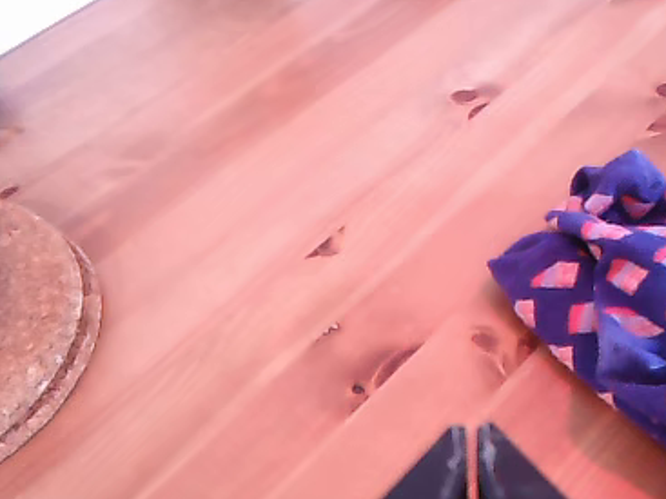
<question>how far away is the bench near (307, 136) from the camera in this shot
I need it in mm.</question>
<answer>537 millimetres</answer>
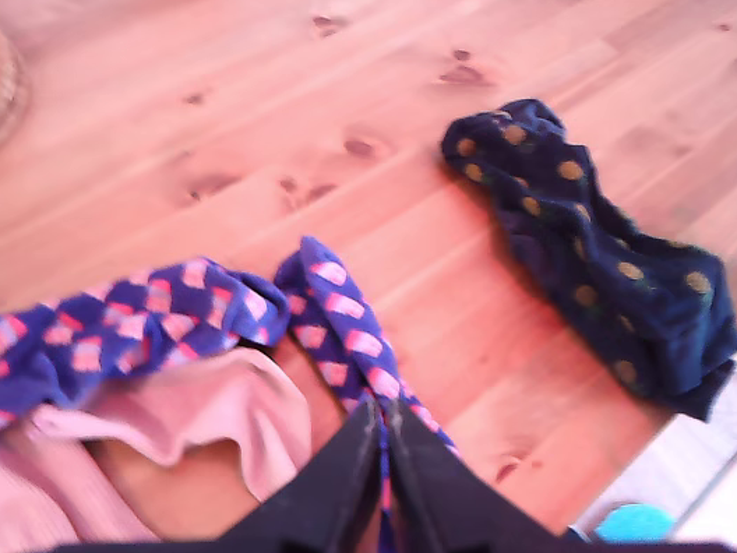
<question>how far away is the diamond-patterned socks near (88, 337) from the camera in this shot
I need it in mm.</question>
<answer>350 millimetres</answer>
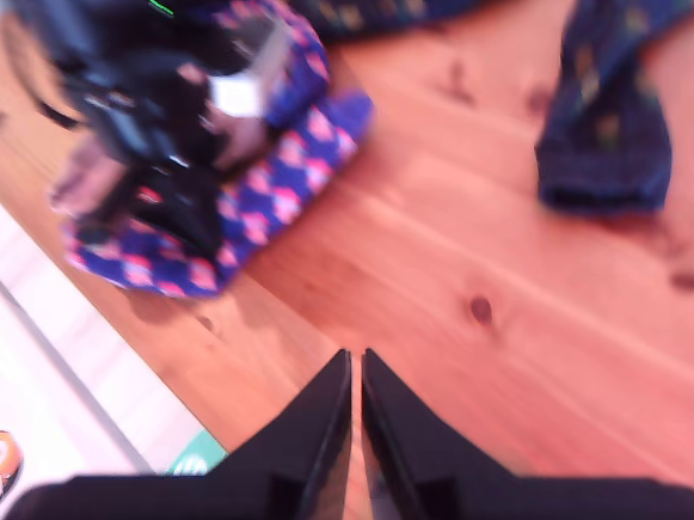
<question>how far away is the near-black dotted sock near (608, 130) from the camera in this shot
I need it in mm.</question>
<answer>316 millimetres</answer>
